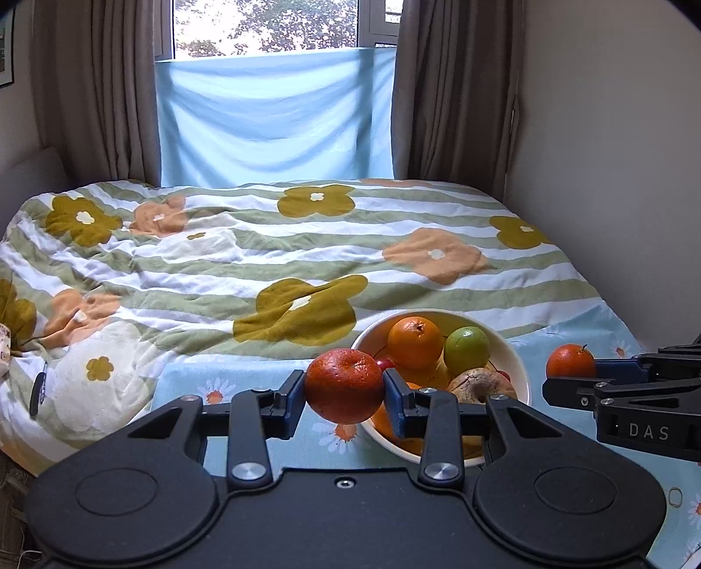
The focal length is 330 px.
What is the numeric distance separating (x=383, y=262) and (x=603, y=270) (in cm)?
77.3

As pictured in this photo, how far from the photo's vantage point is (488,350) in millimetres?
328

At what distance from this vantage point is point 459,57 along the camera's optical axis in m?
1.035

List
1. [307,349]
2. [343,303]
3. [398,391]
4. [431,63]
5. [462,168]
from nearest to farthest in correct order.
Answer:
[398,391], [307,349], [343,303], [431,63], [462,168]

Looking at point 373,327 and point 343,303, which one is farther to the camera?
point 343,303

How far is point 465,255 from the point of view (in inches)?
33.91

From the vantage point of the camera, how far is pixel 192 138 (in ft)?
4.191

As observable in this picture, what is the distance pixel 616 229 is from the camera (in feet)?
2.494

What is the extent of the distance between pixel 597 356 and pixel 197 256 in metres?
0.950

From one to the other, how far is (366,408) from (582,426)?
331 mm

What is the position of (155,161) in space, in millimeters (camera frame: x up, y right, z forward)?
(676, -902, 1253)

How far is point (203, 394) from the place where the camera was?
328 mm

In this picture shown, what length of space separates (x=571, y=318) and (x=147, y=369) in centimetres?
78.5

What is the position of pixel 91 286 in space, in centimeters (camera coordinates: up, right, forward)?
(5.1, -74.1, 74.3)

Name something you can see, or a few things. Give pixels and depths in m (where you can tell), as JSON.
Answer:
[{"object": "bowl", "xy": [518, 372], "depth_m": 0.321}, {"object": "wall", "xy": [613, 174]}]

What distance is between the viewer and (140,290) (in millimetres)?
758

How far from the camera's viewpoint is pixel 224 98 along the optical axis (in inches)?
46.87
